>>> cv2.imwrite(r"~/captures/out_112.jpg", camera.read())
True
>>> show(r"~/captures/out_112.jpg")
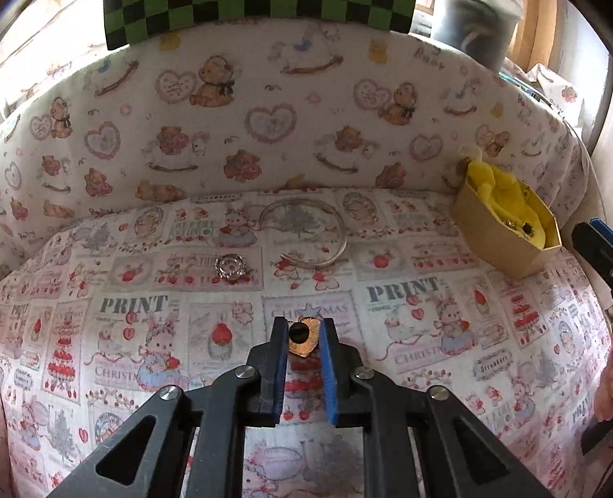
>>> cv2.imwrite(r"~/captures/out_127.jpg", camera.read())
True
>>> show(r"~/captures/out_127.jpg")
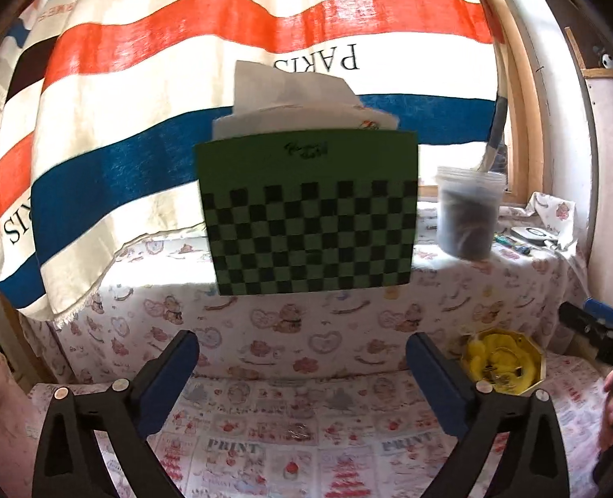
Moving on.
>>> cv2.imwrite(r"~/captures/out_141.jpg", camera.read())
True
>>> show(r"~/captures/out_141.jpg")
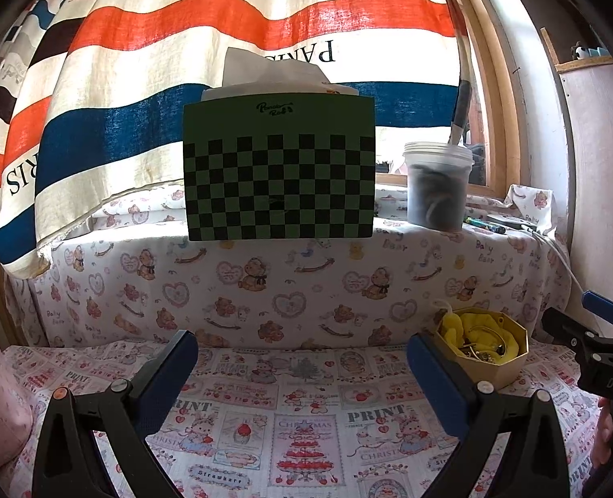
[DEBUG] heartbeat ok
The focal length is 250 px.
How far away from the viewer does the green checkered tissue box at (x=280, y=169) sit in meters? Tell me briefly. Around 0.202 metres.
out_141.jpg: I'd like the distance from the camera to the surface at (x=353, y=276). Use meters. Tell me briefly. The camera is 0.255 metres from the surface at (x=353, y=276).
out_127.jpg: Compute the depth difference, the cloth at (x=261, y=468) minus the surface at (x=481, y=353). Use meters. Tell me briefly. Close to -0.058 metres.
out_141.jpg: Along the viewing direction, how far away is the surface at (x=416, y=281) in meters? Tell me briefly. Around 0.261 metres.
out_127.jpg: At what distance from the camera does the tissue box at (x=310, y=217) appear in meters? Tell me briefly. Close to 0.184 metres.
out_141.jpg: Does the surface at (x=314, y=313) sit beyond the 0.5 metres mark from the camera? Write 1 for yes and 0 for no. 0
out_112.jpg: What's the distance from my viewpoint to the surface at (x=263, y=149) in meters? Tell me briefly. Depth: 0.172 metres.
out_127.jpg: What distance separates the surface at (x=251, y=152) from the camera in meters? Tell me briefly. It's 0.165 metres away.
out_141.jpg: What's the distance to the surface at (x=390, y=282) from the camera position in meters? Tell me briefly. 0.259 metres.
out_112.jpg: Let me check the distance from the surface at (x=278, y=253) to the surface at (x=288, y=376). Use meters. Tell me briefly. Roughly 0.079 metres in a straight line.
